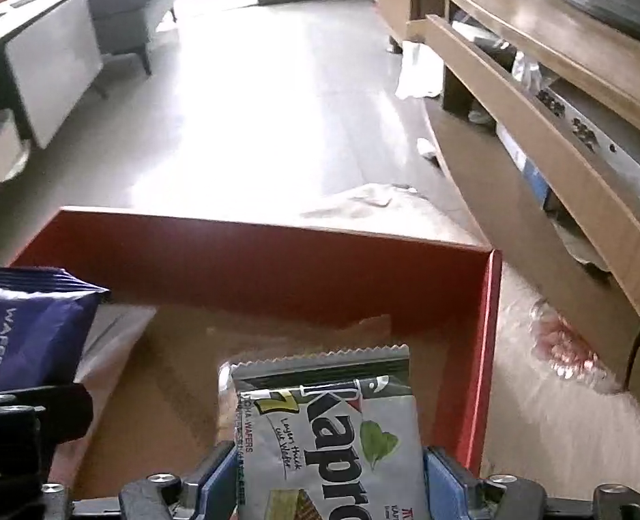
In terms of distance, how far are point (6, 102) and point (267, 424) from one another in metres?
1.101

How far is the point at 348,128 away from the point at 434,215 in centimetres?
82.5

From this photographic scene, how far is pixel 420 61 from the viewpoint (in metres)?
0.985

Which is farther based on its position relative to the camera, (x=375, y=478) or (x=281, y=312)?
(x=281, y=312)

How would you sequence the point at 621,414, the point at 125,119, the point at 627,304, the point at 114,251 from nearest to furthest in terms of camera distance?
the point at 621,414 < the point at 114,251 < the point at 627,304 < the point at 125,119

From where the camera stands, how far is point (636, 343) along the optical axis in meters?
0.275

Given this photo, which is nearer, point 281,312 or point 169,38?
point 281,312

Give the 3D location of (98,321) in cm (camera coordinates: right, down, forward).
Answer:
(-14.3, 3.6, 30.7)

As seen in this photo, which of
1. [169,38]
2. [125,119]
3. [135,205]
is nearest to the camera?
[135,205]

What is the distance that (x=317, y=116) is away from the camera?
122.5 cm

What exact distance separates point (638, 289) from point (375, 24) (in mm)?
1879

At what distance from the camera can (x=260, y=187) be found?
3.250ft

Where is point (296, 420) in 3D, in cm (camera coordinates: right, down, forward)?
(-0.6, 4.1, 12.7)

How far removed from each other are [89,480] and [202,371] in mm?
92

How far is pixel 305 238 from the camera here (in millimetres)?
272

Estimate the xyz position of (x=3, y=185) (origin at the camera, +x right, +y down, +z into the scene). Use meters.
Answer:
(-0.622, -0.170, 0.866)

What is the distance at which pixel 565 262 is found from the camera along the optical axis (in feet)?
1.874

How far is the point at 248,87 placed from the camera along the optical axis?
1421 millimetres

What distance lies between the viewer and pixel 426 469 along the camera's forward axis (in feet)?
0.384

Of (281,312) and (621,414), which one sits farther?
(281,312)

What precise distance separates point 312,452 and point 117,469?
0.173 meters

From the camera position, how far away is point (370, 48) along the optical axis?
1.655 metres

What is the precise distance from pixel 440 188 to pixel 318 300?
70.0 cm
